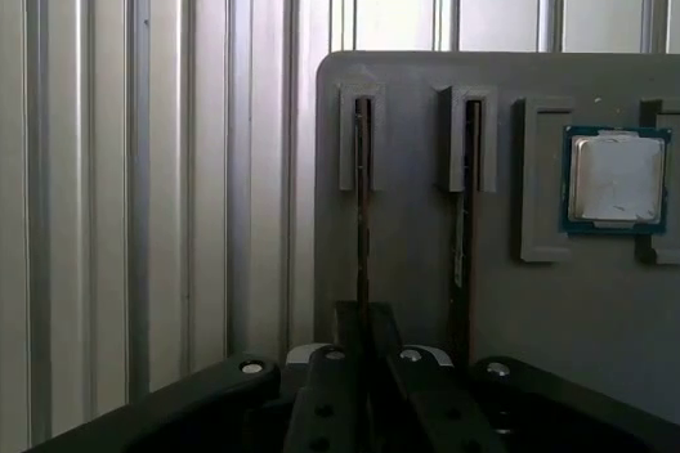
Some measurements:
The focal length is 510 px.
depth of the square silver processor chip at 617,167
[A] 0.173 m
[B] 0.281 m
A
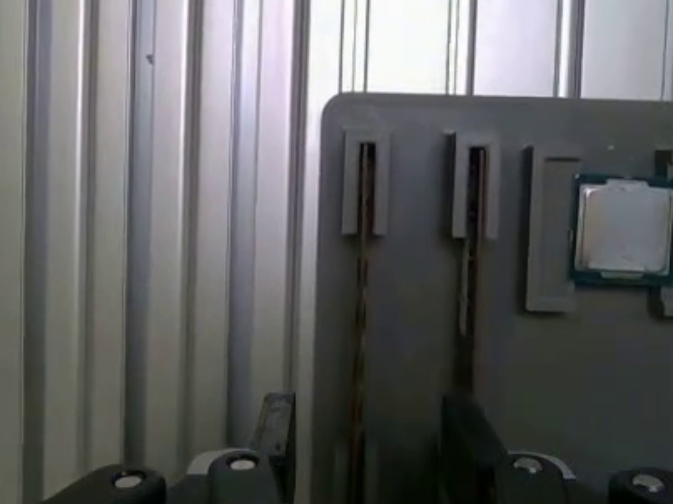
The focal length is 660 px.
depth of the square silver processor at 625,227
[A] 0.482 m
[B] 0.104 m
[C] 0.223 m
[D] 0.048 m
C
